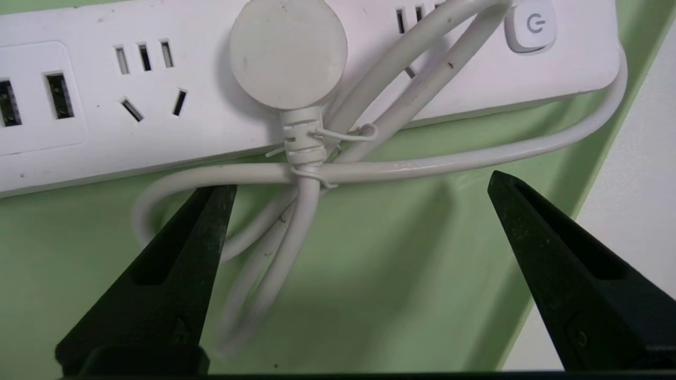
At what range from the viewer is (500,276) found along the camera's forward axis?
0.149 meters

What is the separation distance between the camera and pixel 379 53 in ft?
0.339

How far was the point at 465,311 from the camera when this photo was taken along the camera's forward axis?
0.149m

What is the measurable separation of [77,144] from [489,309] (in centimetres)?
16.6

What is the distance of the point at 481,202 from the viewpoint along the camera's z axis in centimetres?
14.5

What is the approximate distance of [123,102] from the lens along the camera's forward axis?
0.330ft

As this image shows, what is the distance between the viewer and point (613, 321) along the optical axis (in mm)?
68

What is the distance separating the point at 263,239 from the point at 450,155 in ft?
0.253

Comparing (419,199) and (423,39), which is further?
(419,199)

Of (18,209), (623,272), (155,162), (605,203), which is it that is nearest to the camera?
(623,272)

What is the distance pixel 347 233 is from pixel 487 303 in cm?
7.0

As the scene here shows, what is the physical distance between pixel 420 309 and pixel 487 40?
0.349 feet

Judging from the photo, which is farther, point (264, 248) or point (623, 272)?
point (264, 248)

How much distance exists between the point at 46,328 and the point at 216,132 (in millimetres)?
108

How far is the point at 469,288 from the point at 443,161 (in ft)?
0.228

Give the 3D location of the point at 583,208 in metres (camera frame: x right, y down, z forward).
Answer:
(0.111, 0.007, 0.152)

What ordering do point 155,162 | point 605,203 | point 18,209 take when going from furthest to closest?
point 605,203 → point 18,209 → point 155,162

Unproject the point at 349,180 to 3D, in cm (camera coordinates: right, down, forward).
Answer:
(0.4, -0.4, 10.2)

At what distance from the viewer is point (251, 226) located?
133 mm

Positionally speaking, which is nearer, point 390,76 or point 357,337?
point 390,76

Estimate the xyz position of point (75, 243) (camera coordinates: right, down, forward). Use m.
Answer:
(-0.101, 0.019, 0.129)

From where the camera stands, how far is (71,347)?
0.060 m

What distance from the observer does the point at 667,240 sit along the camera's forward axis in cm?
15.8
